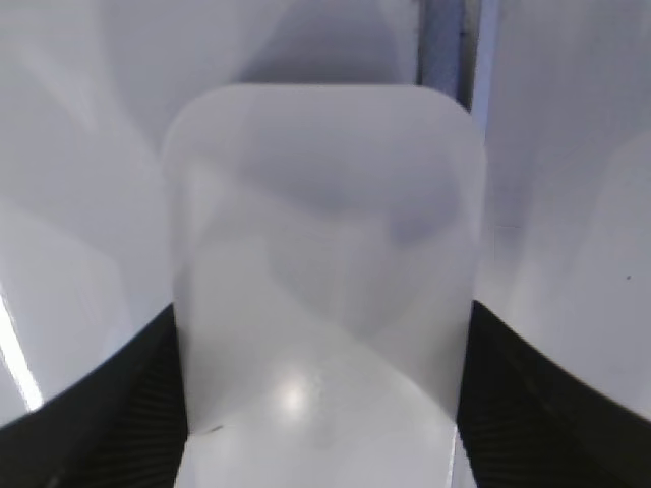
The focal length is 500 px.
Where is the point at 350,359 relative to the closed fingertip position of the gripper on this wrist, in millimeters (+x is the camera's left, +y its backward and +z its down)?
(-6, 16, 3)

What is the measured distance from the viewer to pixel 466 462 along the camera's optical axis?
196mm

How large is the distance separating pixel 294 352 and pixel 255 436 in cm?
2.3

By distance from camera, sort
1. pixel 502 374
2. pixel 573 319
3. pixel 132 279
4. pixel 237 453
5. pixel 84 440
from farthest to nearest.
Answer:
1. pixel 573 319
2. pixel 132 279
3. pixel 237 453
4. pixel 502 374
5. pixel 84 440

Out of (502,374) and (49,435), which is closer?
(49,435)

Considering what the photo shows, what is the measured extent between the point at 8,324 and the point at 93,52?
85 millimetres

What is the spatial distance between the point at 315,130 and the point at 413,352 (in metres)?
0.050

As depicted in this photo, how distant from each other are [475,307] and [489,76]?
0.197ft

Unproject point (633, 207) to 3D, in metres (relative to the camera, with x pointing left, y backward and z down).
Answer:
(-0.092, -0.152, -0.005)

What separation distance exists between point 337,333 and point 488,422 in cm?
3.3

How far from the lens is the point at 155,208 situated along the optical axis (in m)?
0.134

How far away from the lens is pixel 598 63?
0.131 metres

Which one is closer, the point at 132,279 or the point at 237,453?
the point at 237,453

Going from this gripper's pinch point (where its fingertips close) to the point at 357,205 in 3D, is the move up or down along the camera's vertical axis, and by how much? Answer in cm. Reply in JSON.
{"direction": "up", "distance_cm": 2.9}

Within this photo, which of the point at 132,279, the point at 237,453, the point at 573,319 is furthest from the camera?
the point at 573,319

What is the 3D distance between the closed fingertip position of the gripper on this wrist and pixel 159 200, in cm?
5.6

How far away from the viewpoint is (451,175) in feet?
0.316

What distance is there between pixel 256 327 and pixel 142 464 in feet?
0.102

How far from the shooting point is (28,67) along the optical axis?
0.382 feet

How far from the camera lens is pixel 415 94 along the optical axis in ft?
0.304

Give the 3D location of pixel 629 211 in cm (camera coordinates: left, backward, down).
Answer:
(-9.1, -15.3, -0.4)

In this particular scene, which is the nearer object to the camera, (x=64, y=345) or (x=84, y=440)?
(x=84, y=440)

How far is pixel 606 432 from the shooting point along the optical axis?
68 mm

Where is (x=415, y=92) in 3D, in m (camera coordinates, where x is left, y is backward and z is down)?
(-0.016, -0.093, -0.025)

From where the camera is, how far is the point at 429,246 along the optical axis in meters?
0.099

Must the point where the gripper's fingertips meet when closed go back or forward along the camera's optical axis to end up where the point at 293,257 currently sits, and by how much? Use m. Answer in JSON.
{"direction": "back", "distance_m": 0.023}

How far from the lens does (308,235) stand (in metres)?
0.098
